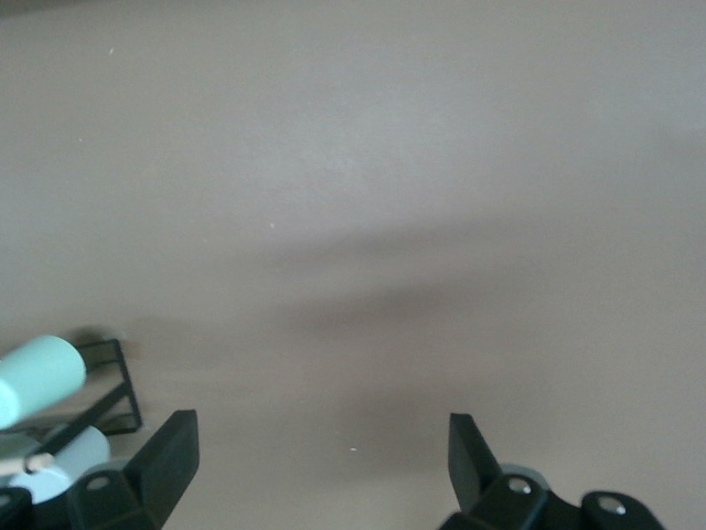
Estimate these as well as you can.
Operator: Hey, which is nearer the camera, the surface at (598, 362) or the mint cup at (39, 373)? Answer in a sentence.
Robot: The mint cup at (39, 373) is nearer.
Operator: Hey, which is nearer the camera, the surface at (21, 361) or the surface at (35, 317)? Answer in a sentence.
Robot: The surface at (21, 361) is nearer.
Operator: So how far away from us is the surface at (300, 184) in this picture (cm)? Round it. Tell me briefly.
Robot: Roughly 53 centimeters.
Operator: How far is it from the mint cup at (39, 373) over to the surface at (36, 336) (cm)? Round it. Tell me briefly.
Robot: Roughly 17 centimeters in a straight line.
